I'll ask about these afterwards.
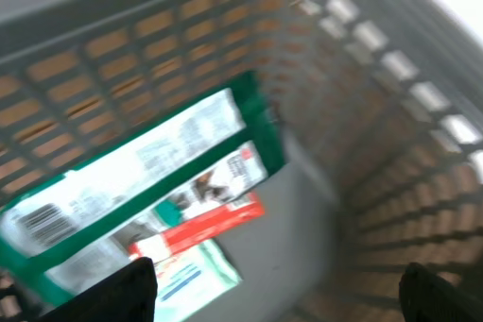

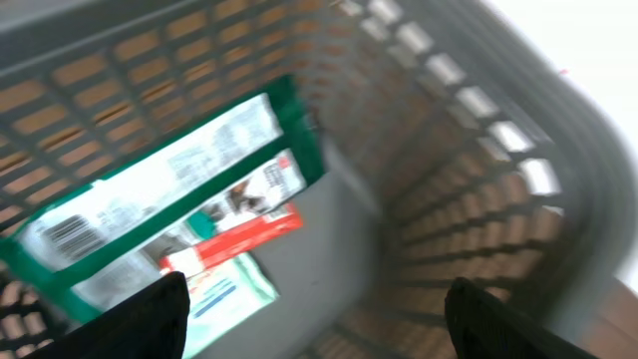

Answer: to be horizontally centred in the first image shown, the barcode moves right.
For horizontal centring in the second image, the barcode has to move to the right.
